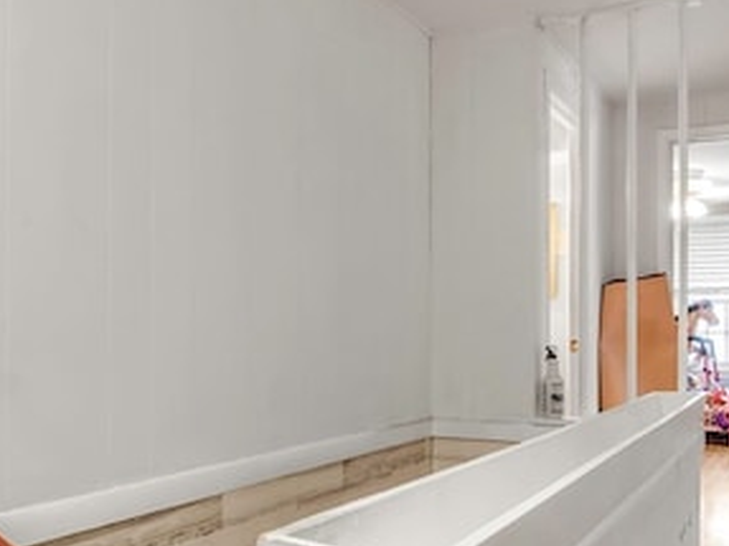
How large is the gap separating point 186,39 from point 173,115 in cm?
21

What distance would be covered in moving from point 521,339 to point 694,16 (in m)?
1.54

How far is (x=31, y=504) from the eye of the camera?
1.70m

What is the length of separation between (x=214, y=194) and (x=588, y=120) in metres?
2.06

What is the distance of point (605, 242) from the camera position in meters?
4.57

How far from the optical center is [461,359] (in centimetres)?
340

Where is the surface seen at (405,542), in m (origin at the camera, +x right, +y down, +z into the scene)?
(0.07, 0.44, 1.28)

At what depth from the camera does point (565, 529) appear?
1374mm

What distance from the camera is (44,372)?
1753mm

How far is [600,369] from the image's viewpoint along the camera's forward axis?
4.18 meters

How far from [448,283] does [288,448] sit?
125cm

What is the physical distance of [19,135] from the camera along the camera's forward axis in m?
1.74

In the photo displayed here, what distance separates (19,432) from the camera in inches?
66.6

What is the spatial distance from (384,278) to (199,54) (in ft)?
3.85

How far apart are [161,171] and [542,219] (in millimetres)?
1823

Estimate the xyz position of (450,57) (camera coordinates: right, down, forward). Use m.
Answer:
(0.38, -0.93, 3.54)

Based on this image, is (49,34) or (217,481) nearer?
(49,34)

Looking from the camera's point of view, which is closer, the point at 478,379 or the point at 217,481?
the point at 217,481

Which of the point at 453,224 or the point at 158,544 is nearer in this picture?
the point at 158,544

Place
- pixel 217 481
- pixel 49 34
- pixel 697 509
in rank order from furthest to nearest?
pixel 697 509, pixel 217 481, pixel 49 34

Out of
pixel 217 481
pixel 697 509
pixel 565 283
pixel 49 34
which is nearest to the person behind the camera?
pixel 49 34

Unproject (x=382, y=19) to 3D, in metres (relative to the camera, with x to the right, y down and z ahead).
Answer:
(0.08, -0.96, 3.16)

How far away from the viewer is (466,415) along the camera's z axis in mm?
3370
